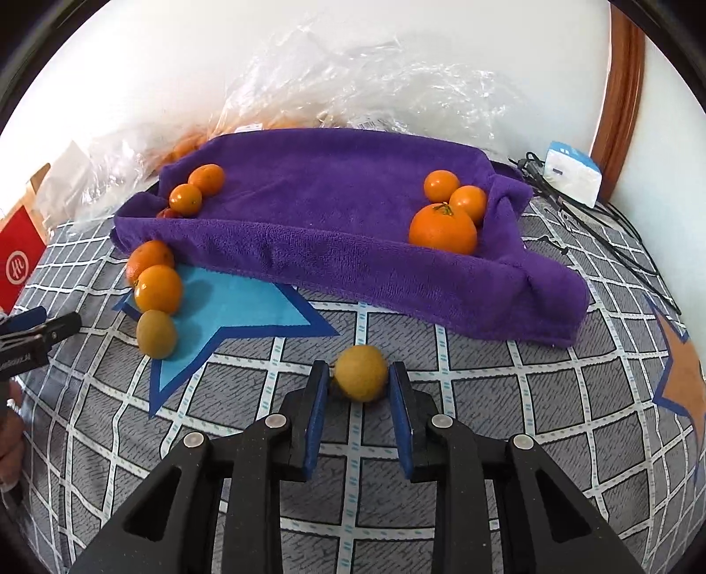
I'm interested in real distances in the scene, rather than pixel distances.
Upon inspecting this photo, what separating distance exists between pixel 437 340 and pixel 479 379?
1.19 inches

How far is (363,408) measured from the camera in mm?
114

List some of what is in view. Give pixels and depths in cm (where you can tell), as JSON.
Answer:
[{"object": "mandarin", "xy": [158, 289], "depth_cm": 12.7}, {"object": "blue star mat", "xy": [238, 305], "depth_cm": 15.1}, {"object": "small yellow fruit", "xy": [361, 379], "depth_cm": 10.5}, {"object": "orange star mat", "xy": [682, 375]}, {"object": "purple towel", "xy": [331, 230]}]

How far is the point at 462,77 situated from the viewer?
0.237 meters

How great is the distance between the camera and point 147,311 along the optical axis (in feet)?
0.399

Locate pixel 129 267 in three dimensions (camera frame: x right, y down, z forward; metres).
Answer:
(-0.161, -0.024, 0.141)

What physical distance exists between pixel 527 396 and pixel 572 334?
2.12 inches

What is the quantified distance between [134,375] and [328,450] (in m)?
0.119

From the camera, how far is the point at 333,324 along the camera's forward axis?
0.144 m

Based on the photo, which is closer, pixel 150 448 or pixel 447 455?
pixel 447 455

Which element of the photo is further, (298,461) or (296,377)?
(296,377)

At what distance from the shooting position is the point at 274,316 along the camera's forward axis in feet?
0.480

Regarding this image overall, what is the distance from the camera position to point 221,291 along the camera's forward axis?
0.517 ft

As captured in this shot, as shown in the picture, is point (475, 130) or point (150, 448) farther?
point (475, 130)

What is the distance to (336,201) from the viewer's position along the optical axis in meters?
0.214

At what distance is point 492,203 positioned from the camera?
0.572 ft

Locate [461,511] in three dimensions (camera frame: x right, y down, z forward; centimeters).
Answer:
(2.1, 4.3, 4.0)

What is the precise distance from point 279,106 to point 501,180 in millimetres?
331
